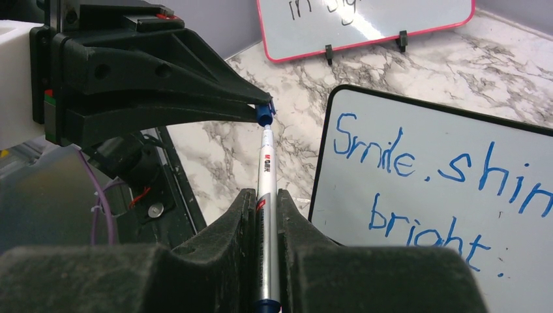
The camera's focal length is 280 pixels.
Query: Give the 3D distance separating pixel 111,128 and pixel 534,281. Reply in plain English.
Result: The straight-line distance between pixel 111,128 and pixel 534,281 is 14 in.
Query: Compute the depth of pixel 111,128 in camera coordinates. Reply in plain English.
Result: Along the camera's viewing axis, pixel 111,128 is 6 in out.
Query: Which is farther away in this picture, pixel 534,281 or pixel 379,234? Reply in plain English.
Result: Of the pair pixel 534,281 and pixel 379,234, the one farther out is pixel 379,234.
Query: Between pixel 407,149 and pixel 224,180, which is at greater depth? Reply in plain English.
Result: Of pixel 407,149 and pixel 224,180, the one with the larger depth is pixel 224,180.
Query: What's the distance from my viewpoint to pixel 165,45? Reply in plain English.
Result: The distance from the camera to pixel 165,45 comes out to 7 in.
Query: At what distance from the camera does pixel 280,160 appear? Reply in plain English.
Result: Pixel 280,160 appears at a camera distance of 20 in.
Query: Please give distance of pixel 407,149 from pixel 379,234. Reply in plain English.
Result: In the real scene, pixel 407,149 and pixel 379,234 are separated by 4 in, point to point.
